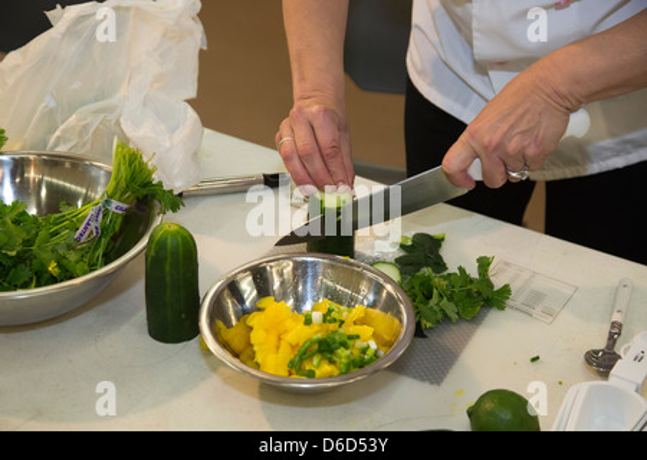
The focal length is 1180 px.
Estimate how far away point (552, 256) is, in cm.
125.4
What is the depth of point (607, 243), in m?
1.383
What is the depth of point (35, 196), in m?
1.272
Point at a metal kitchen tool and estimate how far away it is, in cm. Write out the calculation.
Position in the image: (407, 196)
Edges: (275, 245), (588, 124)
Size in pixels = sqrt((588 - 275)**2 + (245 - 124)**2) = 336 px
Physical size ~ 34.3 cm
Distance = focal length * physical size / size in pixels = 1180 * 34.3 / 336 = 120.5 cm
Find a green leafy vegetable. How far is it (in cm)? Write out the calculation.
Position in the image: (444, 283)
Edges: (396, 259), (501, 309)
Size in pixels = sqrt((501 - 396)**2 + (309 - 259)**2) = 116 px
Physical size ~ 11.3 cm
Distance = focal length * physical size / size in pixels = 1180 * 11.3 / 116 = 114.9 cm
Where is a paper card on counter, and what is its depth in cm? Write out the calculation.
Position in the image: (532, 291)
Edges: (491, 270), (564, 305)
Size in pixels = sqrt((564 - 491)**2 + (305 - 270)**2) = 81 px
Physical size ~ 8.2 cm
Distance = focal length * physical size / size in pixels = 1180 * 8.2 / 81 = 119.5 cm
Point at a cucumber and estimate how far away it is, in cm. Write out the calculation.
Position in the image: (171, 285)
Edges: (170, 223), (173, 342)
Size in pixels = sqrt((173 - 170)**2 + (342 - 223)**2) = 119 px
Physical size ~ 11.0 cm
Distance = focal length * physical size / size in pixels = 1180 * 11.0 / 119 = 109.1 cm
